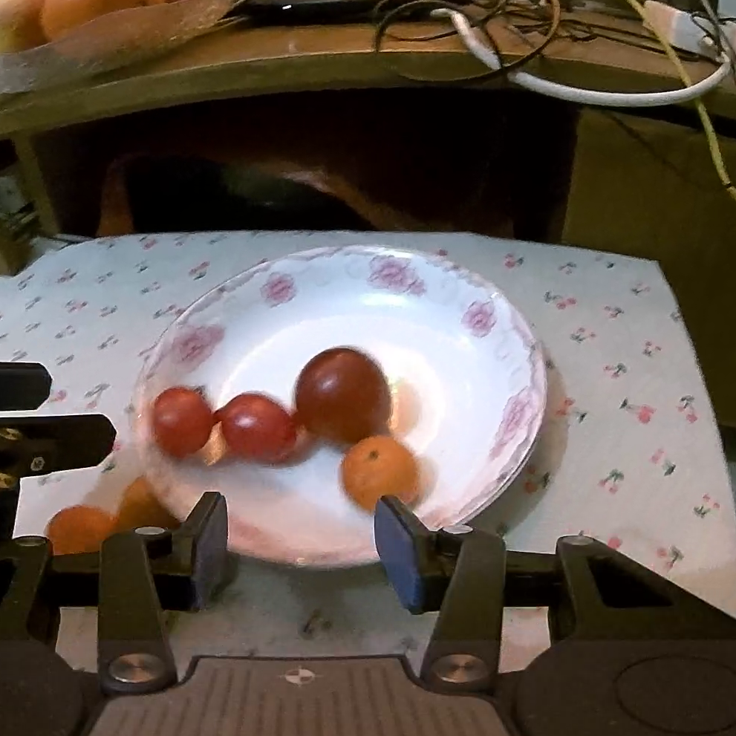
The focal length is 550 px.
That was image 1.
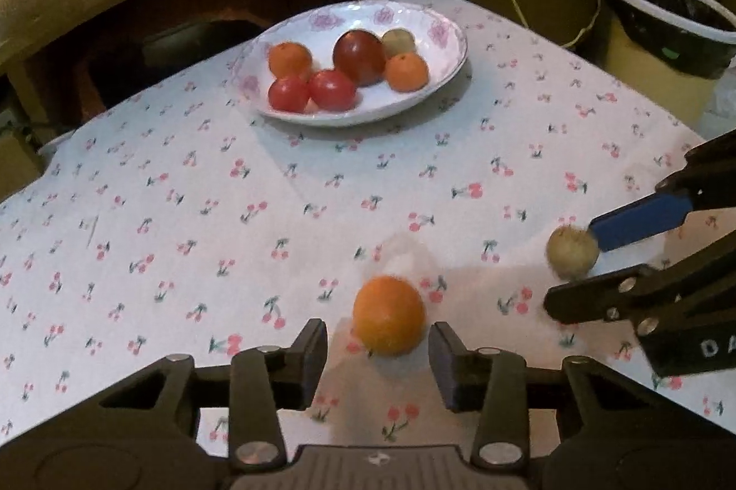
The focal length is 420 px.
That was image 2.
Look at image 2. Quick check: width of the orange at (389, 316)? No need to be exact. 3 cm
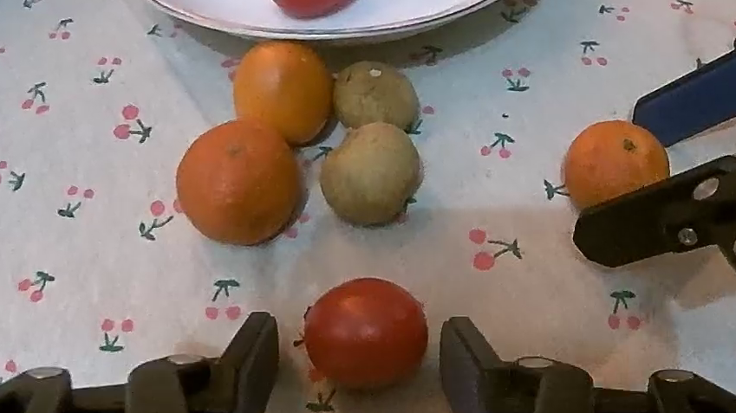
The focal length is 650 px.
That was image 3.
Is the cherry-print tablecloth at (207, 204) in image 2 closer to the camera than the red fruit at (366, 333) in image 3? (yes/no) no
